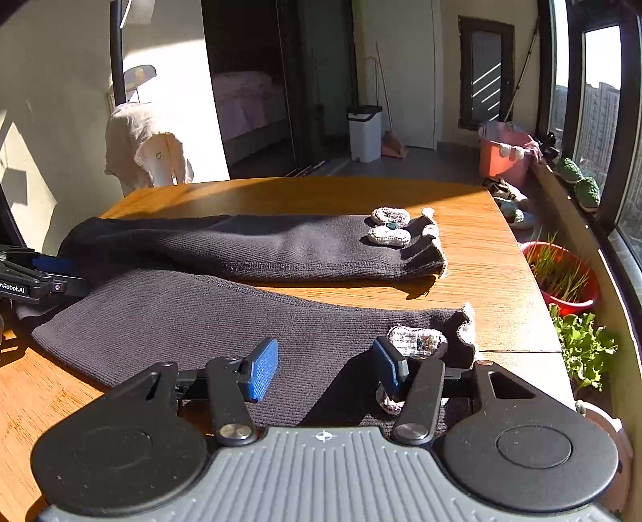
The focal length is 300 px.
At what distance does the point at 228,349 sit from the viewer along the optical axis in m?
0.148

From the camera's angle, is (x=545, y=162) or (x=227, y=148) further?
(x=227, y=148)

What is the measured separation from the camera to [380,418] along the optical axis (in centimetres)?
11.4

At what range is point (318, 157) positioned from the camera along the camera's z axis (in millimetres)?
1868

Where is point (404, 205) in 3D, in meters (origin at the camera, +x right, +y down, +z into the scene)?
(0.090, -0.075, 0.321)

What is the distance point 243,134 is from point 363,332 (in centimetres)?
215.9

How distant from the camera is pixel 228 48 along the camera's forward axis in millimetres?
1449

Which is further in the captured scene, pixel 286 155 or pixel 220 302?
pixel 286 155

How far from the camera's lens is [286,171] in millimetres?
1843

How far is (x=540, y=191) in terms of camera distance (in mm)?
1393

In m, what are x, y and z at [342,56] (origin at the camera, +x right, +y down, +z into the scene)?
(0.150, -1.741, 1.955)

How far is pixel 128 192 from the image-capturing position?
21.30 inches

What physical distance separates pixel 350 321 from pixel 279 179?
0.311 meters

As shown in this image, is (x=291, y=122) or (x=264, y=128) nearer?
(x=291, y=122)

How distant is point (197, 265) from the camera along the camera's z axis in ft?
0.723

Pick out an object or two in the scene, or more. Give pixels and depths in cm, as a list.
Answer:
- wooden worktop (494, 257): 23.6 cm
- pink bucket (506, 159): 148.9 cm
- white bin (364, 133): 186.0 cm
- cream cloth (145, 145): 46.4 cm

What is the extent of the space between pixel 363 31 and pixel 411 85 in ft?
1.992

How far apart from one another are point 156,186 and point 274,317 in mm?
535
